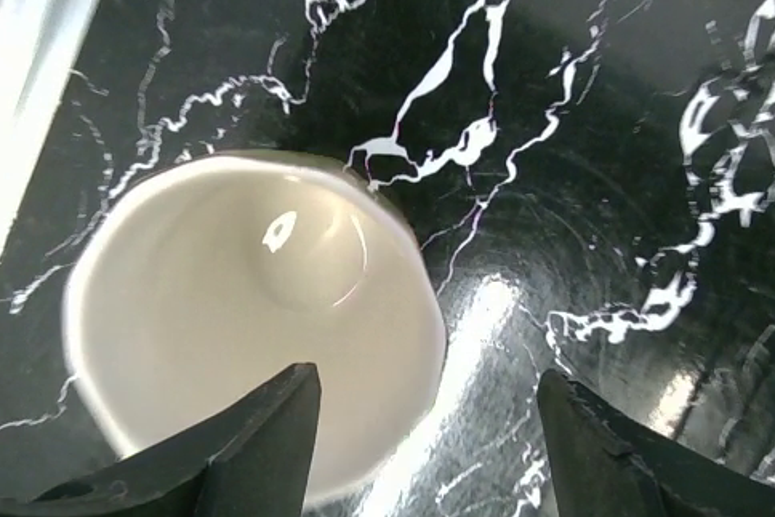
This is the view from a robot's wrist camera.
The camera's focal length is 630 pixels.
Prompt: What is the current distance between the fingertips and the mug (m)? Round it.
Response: 0.09

